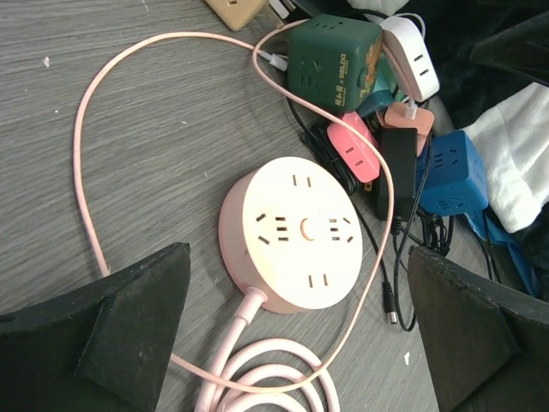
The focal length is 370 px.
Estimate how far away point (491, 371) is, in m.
0.083
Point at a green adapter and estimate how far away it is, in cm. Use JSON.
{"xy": [335, 43], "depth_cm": 26.0}
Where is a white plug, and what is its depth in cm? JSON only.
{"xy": [404, 42], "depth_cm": 27.5}
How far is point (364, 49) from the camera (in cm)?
26.2
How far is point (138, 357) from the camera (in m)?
0.102
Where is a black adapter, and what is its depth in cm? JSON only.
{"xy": [399, 139], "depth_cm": 32.0}
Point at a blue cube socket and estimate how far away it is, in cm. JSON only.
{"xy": [455, 195], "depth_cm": 35.2}
